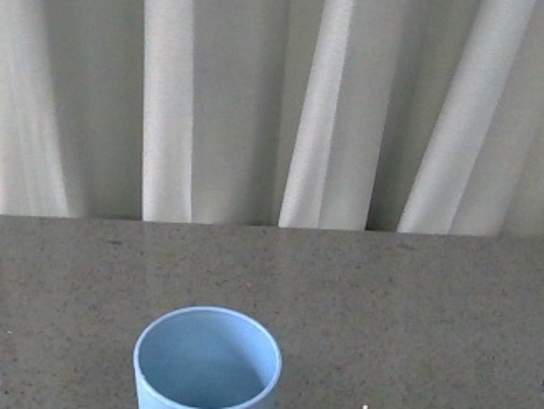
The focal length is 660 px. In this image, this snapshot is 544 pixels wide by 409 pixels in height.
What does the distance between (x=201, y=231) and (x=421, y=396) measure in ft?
0.854

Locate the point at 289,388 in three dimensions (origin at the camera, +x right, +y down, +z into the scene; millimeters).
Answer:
(12, 131, 469)

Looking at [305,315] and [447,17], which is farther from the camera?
[447,17]

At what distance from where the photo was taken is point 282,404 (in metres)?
0.454

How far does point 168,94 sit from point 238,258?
160 millimetres

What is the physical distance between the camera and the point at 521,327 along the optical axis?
1.821 feet

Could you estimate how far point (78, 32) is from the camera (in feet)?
1.824

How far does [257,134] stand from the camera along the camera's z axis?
0.624 meters

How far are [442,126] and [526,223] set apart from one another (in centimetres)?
16.1

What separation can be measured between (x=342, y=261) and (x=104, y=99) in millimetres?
264

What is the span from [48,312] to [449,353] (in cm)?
31.6

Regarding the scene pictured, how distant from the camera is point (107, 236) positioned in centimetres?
61.5

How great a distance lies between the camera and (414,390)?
1.573ft

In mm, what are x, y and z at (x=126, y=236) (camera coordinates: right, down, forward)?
(-139, 31, 617)

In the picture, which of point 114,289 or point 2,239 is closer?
point 114,289

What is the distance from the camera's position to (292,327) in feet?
1.726

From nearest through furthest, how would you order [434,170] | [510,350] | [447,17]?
[510,350] → [447,17] → [434,170]

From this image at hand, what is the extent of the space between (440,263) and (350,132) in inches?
5.86

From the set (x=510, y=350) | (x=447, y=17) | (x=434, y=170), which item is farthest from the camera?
(x=434, y=170)

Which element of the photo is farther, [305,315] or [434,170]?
[434,170]

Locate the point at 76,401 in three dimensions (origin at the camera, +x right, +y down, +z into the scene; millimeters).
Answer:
(-134, 135, 436)

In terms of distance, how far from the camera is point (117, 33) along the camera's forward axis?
56.6 cm

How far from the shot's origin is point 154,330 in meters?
0.357
